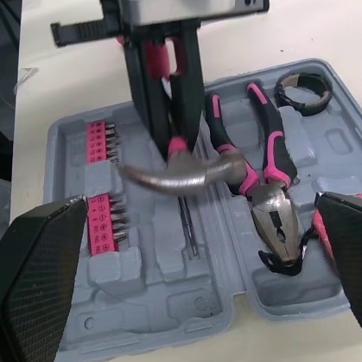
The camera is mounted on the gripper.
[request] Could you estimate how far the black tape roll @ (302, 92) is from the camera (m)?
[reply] 0.284
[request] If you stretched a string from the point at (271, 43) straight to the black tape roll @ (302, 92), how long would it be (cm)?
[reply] 9.0
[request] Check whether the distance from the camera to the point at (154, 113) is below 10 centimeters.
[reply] no
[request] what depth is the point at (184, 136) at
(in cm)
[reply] 20.0
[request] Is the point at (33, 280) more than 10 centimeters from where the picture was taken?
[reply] no
